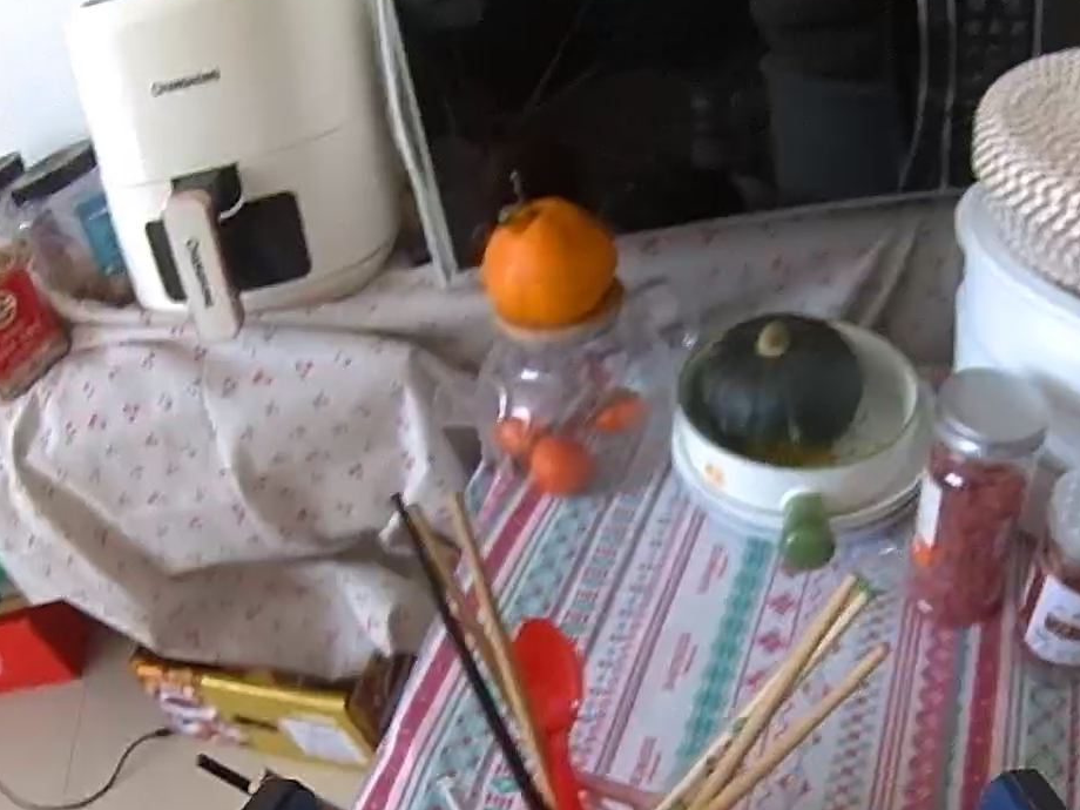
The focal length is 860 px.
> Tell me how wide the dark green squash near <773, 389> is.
109 millimetres
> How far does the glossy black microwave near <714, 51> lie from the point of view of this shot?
521 millimetres
